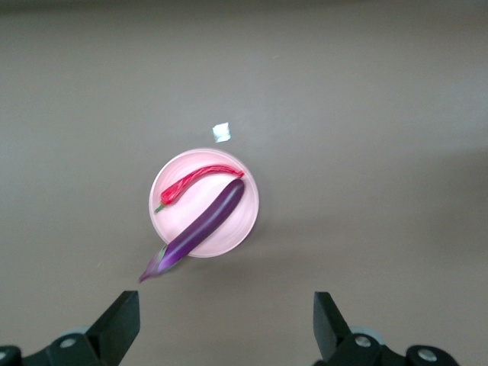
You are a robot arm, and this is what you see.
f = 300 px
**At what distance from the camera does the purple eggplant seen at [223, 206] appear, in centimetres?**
Depth: 53.1 cm.

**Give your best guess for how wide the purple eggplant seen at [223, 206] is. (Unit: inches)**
Roughly 1.4 in.

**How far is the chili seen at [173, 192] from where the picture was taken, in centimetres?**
Depth: 54.2 cm.

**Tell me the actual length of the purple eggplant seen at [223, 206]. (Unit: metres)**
It's 0.234 m long.

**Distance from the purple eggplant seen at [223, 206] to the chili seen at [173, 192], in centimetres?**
It comes to 9.6 cm.

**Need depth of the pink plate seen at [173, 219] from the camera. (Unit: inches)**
22.1 in.

